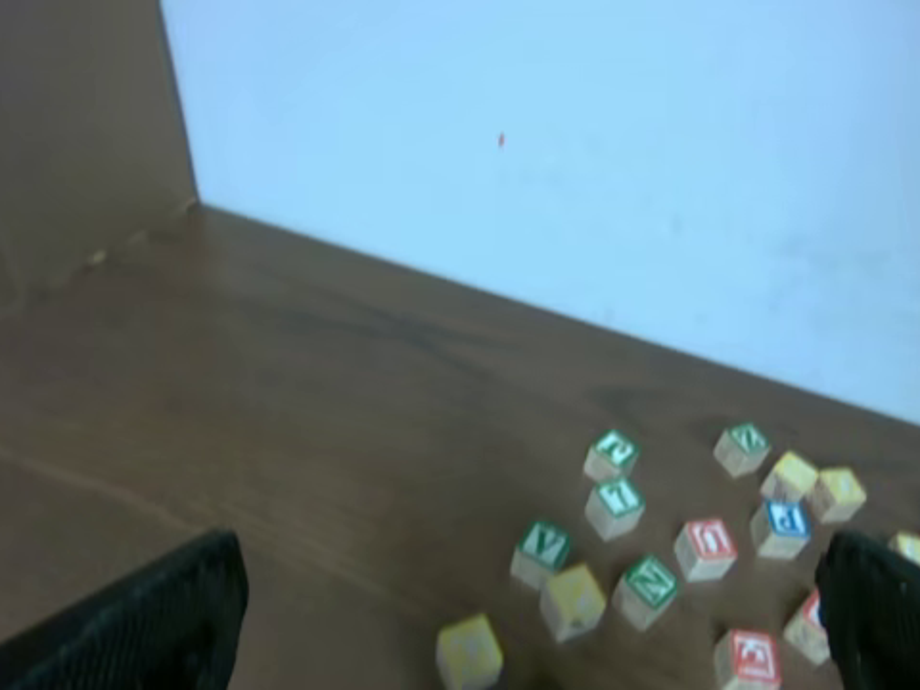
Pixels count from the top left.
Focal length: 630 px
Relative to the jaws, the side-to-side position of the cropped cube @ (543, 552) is ten millimetres to the right.
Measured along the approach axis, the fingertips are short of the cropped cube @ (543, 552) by two hundred thirty-nine millimetres.
